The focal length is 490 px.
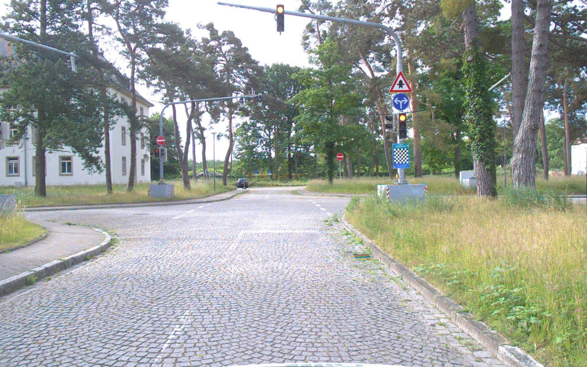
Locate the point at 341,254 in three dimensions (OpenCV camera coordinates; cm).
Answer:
(87, 142, 991)

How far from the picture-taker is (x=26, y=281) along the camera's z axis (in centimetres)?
777

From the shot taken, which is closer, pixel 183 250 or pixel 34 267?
pixel 34 267

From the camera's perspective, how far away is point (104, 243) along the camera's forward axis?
39.0ft

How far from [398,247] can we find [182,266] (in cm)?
412

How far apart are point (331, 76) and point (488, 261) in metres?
44.7

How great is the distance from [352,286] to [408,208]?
7.16 meters

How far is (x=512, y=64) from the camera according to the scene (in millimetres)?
17932

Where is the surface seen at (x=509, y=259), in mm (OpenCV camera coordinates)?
(2482, 889, 5806)

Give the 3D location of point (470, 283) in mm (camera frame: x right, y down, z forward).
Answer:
(2166, 1229, 6202)

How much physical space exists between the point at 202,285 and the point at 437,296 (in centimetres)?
315

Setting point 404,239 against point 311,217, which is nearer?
point 404,239

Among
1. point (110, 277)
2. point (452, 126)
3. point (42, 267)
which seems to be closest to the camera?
point (110, 277)

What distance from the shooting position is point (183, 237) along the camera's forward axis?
1306 centimetres

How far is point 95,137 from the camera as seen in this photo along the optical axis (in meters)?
30.2

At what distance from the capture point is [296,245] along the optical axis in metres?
11.0

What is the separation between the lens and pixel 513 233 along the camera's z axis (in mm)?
7173

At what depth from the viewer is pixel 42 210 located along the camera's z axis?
1052 inches

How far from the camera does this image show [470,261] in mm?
6699

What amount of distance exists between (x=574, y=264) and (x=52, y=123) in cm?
2964

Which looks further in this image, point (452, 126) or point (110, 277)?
point (452, 126)

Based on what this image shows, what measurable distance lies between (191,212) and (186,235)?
865 centimetres

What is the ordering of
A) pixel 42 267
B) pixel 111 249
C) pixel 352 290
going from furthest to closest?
pixel 111 249, pixel 42 267, pixel 352 290
